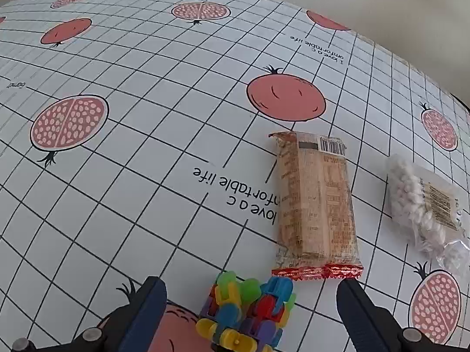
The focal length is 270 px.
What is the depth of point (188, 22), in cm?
24.5
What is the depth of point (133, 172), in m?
0.16
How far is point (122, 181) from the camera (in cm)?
15.9
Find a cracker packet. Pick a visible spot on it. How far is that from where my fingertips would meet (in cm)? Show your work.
Where the fingertips would meet: pixel (249, 280), depth ≈ 13.1 cm
Cracker packet: pixel (317, 220), depth ≈ 14.5 cm
Forward = object depth − fingertip depth = 14.5 − 13.1 = 1.4 cm
Right of the fingertips ≈ 3.8 cm
Down from the fingertips ≈ -2.9 cm
Straight-line distance = √(forward² + right² + down²) = √(1.4² + 3.8² + (-2.9)²) = 5.0 cm
